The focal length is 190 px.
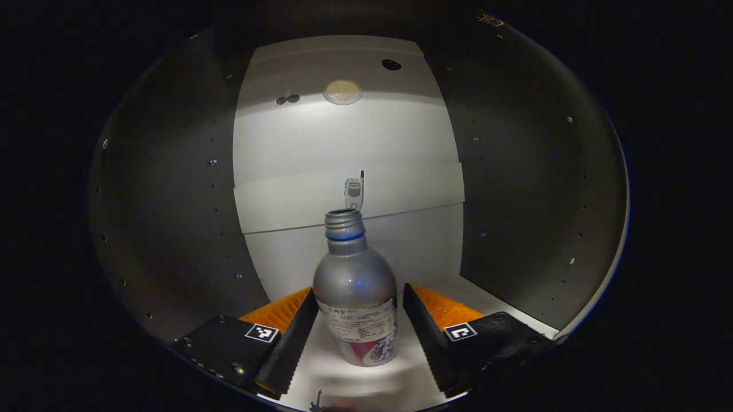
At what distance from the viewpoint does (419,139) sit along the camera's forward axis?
0.246 metres

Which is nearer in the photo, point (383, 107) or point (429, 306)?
point (429, 306)

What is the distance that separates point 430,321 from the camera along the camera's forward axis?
8.4 centimetres

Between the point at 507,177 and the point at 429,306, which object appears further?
the point at 507,177

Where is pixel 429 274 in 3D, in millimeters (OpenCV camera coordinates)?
(108, 126, 271)

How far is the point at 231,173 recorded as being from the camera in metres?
0.198

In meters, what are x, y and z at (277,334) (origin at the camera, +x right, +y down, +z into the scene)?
(-0.045, 0.075, 0.065)

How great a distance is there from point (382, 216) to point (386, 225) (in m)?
0.016

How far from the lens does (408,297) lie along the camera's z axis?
134mm

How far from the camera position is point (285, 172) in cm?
21.5

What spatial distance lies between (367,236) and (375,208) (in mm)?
42

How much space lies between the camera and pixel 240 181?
0.669 feet

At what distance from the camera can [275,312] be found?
0.302ft

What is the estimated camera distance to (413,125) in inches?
9.62

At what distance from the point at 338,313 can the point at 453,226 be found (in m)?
0.233

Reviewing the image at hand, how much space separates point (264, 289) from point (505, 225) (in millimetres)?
361

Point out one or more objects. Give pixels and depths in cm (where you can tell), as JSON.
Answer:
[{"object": "silver bottle", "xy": [355, 297], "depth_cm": 10.3}, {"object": "white cabinet floor", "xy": [401, 366]}, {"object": "white back wall", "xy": [343, 143], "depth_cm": 22.7}]

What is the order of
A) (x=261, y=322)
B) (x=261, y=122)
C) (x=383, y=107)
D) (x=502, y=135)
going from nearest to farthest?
(x=261, y=322) → (x=502, y=135) → (x=261, y=122) → (x=383, y=107)
